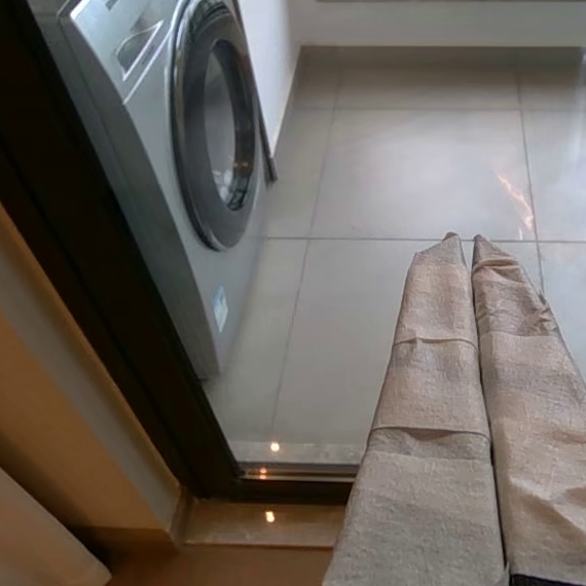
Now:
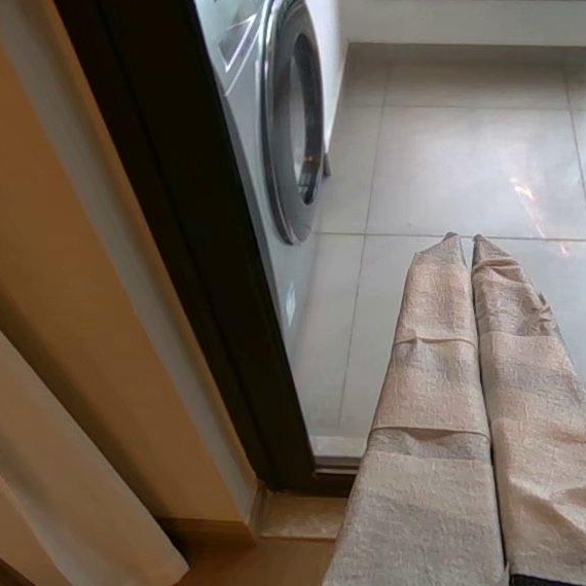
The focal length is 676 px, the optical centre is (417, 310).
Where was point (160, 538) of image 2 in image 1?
[77, 547]
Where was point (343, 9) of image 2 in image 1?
[293, 13]
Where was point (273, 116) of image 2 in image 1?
[185, 121]
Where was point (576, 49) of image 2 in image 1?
[527, 50]
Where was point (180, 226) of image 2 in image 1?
[55, 235]
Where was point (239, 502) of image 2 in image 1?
[157, 509]
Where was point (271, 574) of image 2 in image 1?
[195, 581]
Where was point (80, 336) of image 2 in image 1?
out of view
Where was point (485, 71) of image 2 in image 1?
[438, 73]
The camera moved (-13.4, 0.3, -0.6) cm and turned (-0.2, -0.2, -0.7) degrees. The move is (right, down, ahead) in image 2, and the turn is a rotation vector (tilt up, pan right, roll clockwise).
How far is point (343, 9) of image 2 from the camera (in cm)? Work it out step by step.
Match in image 1: (293, 13)
Lens distortion: small
Without the rotation = (293, 13) rotated by (0.2, 0.2, 0.7) degrees = (299, 9)
Shift in x = 299 - 343 = -44 px
Pixels from centre = 299 - 417 = -118 px
Depth = (focal length × move right - pixels from centre × move ahead) / shift = (676 × (-13.4) - (-118) × (-0.6)) / (-44) = (-9058.4 - 70.8) / (-44) = -9129.2 / (-44) = 207.5 cm
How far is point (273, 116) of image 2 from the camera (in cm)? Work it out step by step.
Match in image 1: (185, 121)
Lens distortion: small
Without the rotation = (185, 121) rotated by (0.2, 0.2, 0.7) degrees = (190, 116)
Shift in x = 190 - 273 = -83 px
Pixels from centre = 190 - 417 = -227 px
Depth = (focal length × move right - pixels from centre × move ahead) / shift = (676 × (-13.4) - (-227) × (-0.6)) / (-83) = (-9058.4 - 136.2) / (-83) = -9194.6 / (-83) = 110.8 cm
